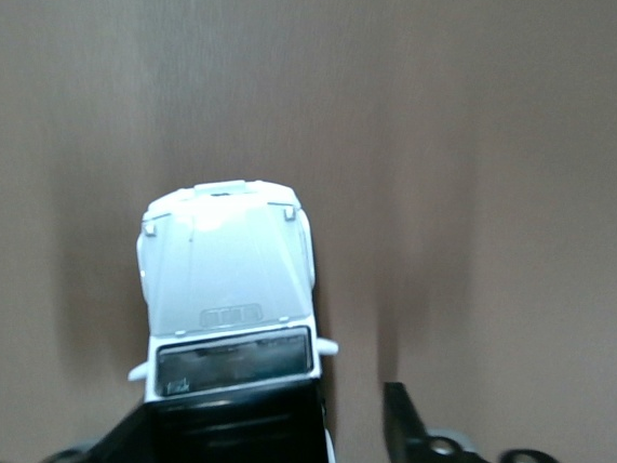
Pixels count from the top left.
**Question:** How far away from the viewer does pixel x=136, y=277 sit?
[A] 14 cm
[B] 30 cm
[C] 63 cm
[D] 134 cm
**Answer:** [A] 14 cm

**Question:** Depth estimate for the white jeep toy at x=228, y=289, please.
[A] 18 cm
[B] 12 cm
**Answer:** [B] 12 cm

**Question:** what depth is pixel x=69, y=372 at
[A] 23 cm
[B] 14 cm
**Answer:** [B] 14 cm

**Question:** Guess how far pixel x=275, y=234 is from the lens.
[A] 9 cm
[B] 13 cm
[C] 6 cm
[D] 18 cm
**Answer:** [B] 13 cm

**Question:** What distance is pixel x=501, y=128 from the camera at?
[A] 16 cm
[B] 8 cm
[C] 4 cm
[D] 32 cm
**Answer:** [A] 16 cm

**Question:** Who's closer to the camera, pixel x=534, y=186 or pixel x=109, y=208?
[A] pixel x=109, y=208
[B] pixel x=534, y=186
**Answer:** [A] pixel x=109, y=208

**Question:** Please give distance of pixel x=534, y=186 from the white jeep toy at x=228, y=289.
[A] 40 cm
[B] 22 cm
[C] 73 cm
[D] 12 cm
**Answer:** [D] 12 cm

**Question:** From pixel x=83, y=134, how far is pixel x=136, y=277?
[A] 5 cm
[B] 3 cm
[C] 8 cm
[D] 2 cm
**Answer:** [A] 5 cm

